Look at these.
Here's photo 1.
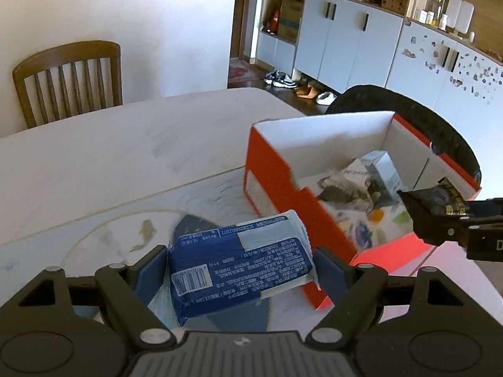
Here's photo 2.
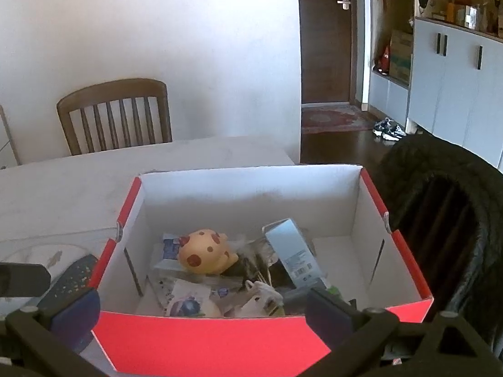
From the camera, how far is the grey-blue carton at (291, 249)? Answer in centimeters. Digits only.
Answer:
34
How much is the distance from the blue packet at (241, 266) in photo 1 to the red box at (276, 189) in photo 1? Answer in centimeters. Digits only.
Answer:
20
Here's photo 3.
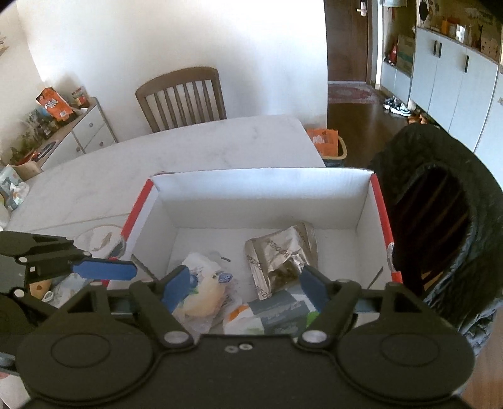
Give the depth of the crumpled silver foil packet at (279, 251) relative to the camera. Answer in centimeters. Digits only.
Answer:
27
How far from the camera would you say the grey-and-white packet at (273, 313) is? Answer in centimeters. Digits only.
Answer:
21
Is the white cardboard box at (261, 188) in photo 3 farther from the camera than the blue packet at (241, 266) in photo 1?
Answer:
yes
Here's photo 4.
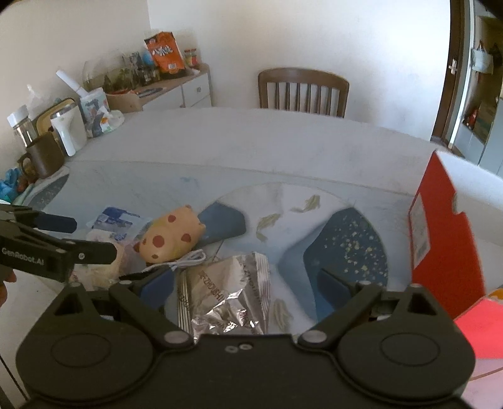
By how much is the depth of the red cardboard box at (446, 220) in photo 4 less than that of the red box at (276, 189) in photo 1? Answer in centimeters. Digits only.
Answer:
17
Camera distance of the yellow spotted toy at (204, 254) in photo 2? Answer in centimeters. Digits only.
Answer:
32
